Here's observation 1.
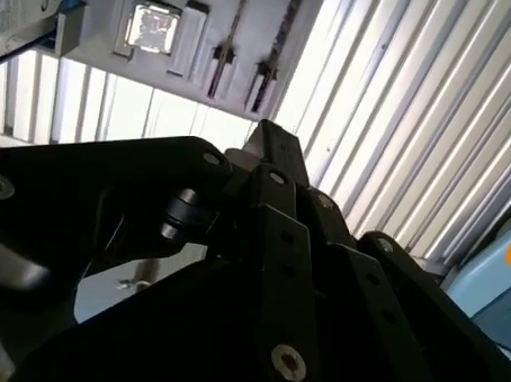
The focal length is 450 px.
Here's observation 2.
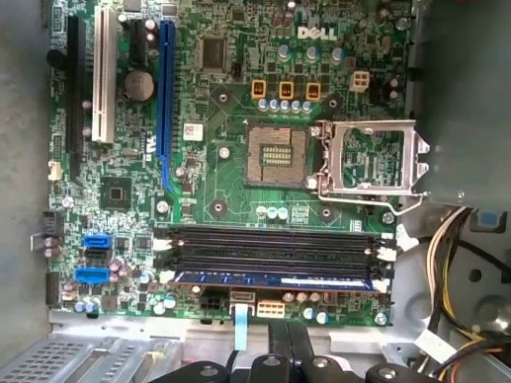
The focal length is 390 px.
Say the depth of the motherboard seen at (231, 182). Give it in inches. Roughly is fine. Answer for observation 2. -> 11 inches.
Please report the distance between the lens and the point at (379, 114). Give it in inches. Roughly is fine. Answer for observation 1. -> 15 inches.
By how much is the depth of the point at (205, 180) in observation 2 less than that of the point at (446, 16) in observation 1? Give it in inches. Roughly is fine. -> 2 inches.
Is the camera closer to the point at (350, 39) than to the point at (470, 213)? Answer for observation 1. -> Yes.
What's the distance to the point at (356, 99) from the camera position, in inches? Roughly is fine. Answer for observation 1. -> 14 inches.
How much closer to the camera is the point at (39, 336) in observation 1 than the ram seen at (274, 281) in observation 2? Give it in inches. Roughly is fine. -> 7 inches.
